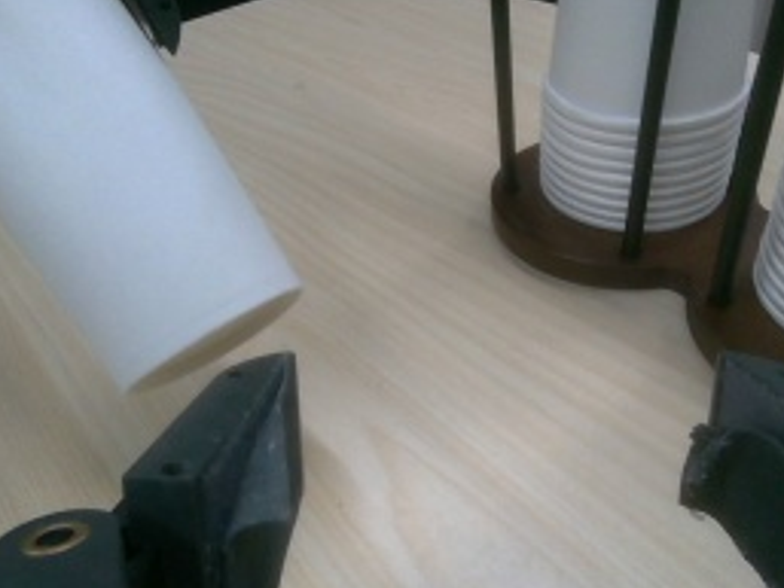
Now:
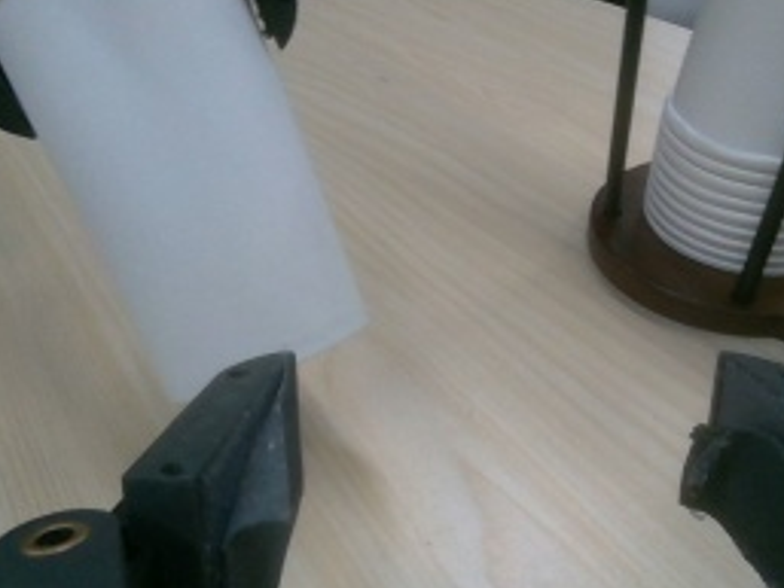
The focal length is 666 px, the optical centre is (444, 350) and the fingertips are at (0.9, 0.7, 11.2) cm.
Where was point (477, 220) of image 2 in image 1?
[387, 208]
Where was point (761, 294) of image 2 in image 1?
[646, 248]
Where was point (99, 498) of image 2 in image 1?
[33, 500]
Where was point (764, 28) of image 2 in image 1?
out of view
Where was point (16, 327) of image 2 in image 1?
out of view
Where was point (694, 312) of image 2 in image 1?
[588, 272]
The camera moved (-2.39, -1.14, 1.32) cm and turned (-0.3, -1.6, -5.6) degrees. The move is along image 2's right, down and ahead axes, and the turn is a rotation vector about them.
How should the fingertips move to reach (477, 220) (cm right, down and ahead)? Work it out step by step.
Match in image 1: (387, 208)
Lens distortion: small
With the camera's turn undone = (387, 208) rotated by (0.3, 1.6, 5.6) degrees = (420, 201)
Parallax in x = 420 − 477 = -57 px
Pixels from centre = 420 − 444 = -24 px
Depth = (focal length × move right − pixels from centre × move ahead) ÷ parallax = (666 × (-2.39) − (-24) × 1.32) ÷ (-57) = (-1591.74 − (-31.68)) ÷ (-57) = -1560.06 ÷ (-57) = 27.4 cm
Right of the camera = (x − centre x) × depth ÷ focal length = (477 − 444) × 27.4 ÷ 666 = 1.4 cm
Down from the camera = (y − centre y) × depth ÷ focal length = (220 − 350) × 27.4 ÷ 666 = -5.3 cm
Offset = (right, down, depth) − fingertips = (1.4, -5.3, 27.4) − (0.9, 0.7, 11.2) = (0.5, -6.0, 16.2) cm
Would the fingertips close on that exact spot? no
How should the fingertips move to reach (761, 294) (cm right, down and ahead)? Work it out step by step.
Match in image 1: (646, 248)
Lens distortion: small
With the camera's turn undone = (646, 248) rotated by (0.3, 1.6, 5.6) degrees = (676, 265)
Parallax in x = 676 − 761 = -85 px
Pixels from centre = 676 − 444 = 232 px
Depth = (focal length × move right − pixels from centre × move ahead) ÷ parallax = (666 × (-2.39) − 232 × 1.32) ÷ (-85) = (-1591.74 − 306.24) ÷ (-85) = -1897.98 ÷ (-85) = 22.3 cm
Right of the camera = (x − centre x) × depth ÷ focal length = (761 − 444) × 22.3 ÷ 666 = 10.6 cm
Down from the camera = (y − centre y) × depth ÷ focal length = (294 − 350) × 22.3 ÷ 666 = -1.9 cm
Offset = (right, down, depth) − fingertips = (10.6, -1.9, 22.3) − (0.9, 0.7, 11.2) = (9.7, -2.6, 11.1) cm
Would the fingertips close on that exact spot? no
